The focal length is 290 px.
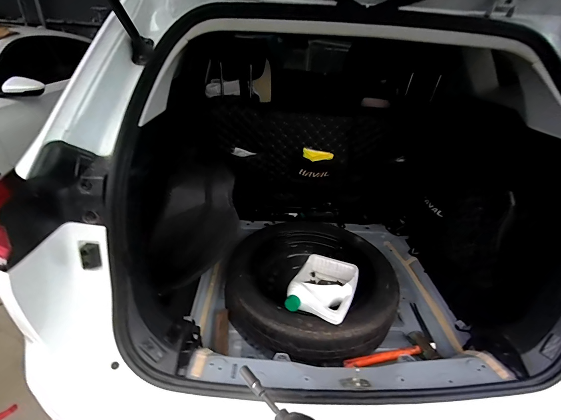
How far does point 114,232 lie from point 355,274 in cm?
81.6

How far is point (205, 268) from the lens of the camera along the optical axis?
0.836 metres

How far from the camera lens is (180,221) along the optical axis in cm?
78.6

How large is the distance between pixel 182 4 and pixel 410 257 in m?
1.337

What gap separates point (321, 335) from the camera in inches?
35.20

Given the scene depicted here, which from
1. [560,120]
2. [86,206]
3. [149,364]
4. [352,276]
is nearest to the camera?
[86,206]

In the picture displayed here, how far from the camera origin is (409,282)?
4.226 ft

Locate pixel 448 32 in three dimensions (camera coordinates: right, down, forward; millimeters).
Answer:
(403, -426, 702)

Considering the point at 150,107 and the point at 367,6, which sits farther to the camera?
the point at 367,6

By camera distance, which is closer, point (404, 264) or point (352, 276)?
point (352, 276)

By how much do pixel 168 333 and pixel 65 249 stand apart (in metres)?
0.306

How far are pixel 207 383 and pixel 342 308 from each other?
45.8cm

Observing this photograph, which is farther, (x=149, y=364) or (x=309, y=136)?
(x=309, y=136)

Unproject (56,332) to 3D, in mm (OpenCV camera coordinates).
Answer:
(-502, 275, 655)

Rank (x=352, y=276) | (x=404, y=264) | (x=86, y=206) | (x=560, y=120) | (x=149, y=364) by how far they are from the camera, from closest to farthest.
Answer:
(x=86, y=206) → (x=149, y=364) → (x=560, y=120) → (x=352, y=276) → (x=404, y=264)

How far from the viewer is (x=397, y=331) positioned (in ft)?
3.556

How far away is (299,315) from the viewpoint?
942 millimetres

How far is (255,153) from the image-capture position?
1242 mm

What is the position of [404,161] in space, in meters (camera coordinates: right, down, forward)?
(0.556, -0.218, 1.312)

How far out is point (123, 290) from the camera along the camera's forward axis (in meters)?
0.665

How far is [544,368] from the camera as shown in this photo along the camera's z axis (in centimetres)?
73.6

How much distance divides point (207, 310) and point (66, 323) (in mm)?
478

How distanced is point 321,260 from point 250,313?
386 mm
